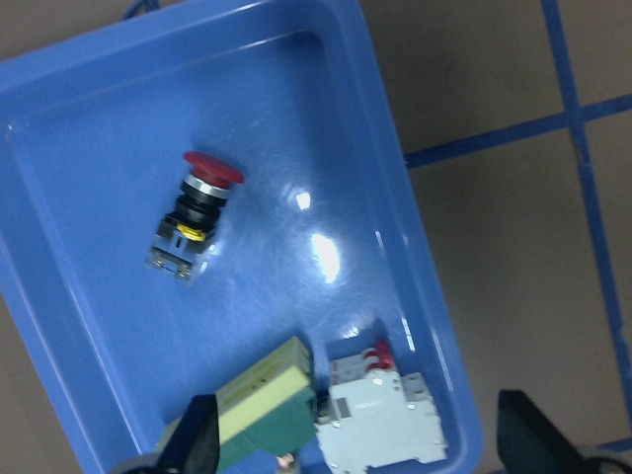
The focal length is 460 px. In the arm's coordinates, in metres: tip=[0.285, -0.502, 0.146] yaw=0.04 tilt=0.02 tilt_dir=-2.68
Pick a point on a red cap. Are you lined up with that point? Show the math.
Red cap: pixel (213, 172)
Where the gripper would land: (342, 297)
Offset right in the image ≈ -0.074 m
Offset up in the image ≈ 0.084 m
Image right, in the arm's axes = (cos(yaw), sin(yaw)) = (cos(0.04), sin(0.04)) = (0.999, 0.040)
Image up, in the arm's axes = (-sin(yaw), cos(yaw)) = (-0.040, 0.999)
Move = offset right × image right + offset up × image up = -0.074 × (0.999, 0.040) + 0.084 × (-0.040, 0.999) = (-0.077, 0.081) m
Target = tip + move = (0.285, -0.502) + (-0.077, 0.081) = (0.208, -0.421) m
Length of the move = √((-0.077)² + 0.081²) = 0.112 m
Lined up (within 0.02 m)? 0.112 ≥ 0.02, so no
